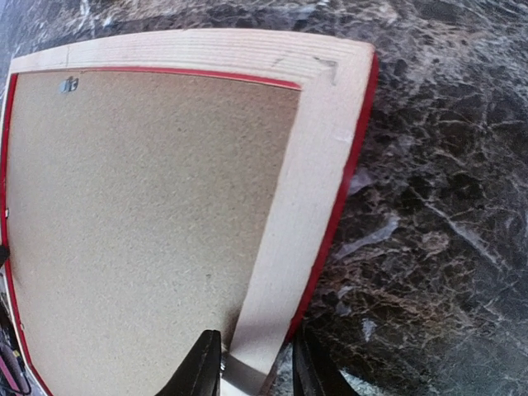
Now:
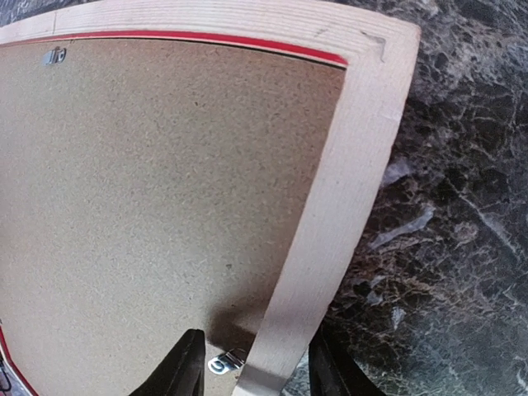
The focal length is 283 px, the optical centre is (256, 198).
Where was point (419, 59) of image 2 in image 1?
[376, 71]
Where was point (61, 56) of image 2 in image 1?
[74, 85]
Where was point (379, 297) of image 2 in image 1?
[348, 308]
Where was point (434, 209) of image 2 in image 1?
[398, 218]
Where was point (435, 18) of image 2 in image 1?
[393, 25]
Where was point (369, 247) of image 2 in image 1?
[334, 258]
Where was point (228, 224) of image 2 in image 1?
[204, 235]
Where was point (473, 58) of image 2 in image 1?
[435, 61]
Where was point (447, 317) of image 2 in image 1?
[421, 331]
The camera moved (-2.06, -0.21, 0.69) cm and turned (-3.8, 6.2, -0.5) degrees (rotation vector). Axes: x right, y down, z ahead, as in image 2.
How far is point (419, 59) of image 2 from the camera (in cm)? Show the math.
Same point in image 1: (376, 71)
Lens distortion: too large to triangulate
Depth ≈ 7.0 cm
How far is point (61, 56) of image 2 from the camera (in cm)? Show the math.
Same point in image 1: (74, 85)
Lens distortion: too large to triangulate
Depth ≈ 11.0 cm
